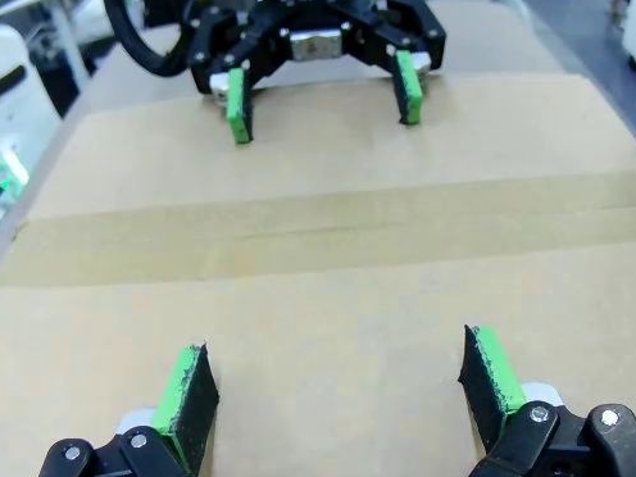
How far away from the viewer does the spot at 235,222 sit in centimeters?
Answer: roughly 19.8 centimeters
Estimate how far from the lens the spot at 395,178 is. Use centimeters.
Answer: roughly 20.6 centimeters
Do you think the spot at 90,199 or the spot at 608,60 is closer to the camera?
Answer: the spot at 90,199
Does the spot at 316,1 lie beyond 50 centimeters of the camera?
Answer: no
How far is the spot at 316,1 located from the spot at 354,245 in centimeters?
Answer: roughly 17.2 centimeters
From where this photo was taken, how far away is the spot at 354,245 in centimeters?
Answer: roughly 18.3 centimeters
Range to the spot at 26,375 in centimeters?
Answer: roughly 15.3 centimeters
